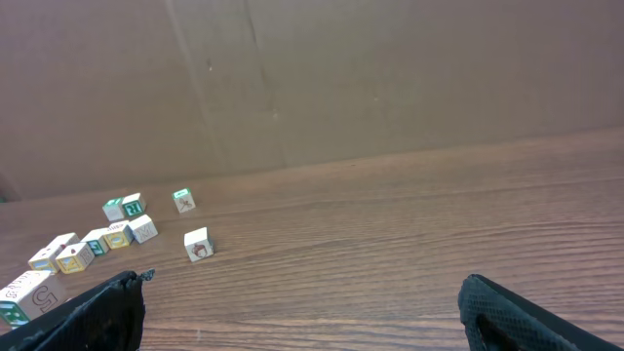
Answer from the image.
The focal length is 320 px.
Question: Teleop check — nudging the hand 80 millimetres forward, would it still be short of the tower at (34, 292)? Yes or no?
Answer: Yes

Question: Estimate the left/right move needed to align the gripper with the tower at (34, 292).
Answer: 306 millimetres to the left.

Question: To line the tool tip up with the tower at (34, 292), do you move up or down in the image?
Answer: Needs to go down.

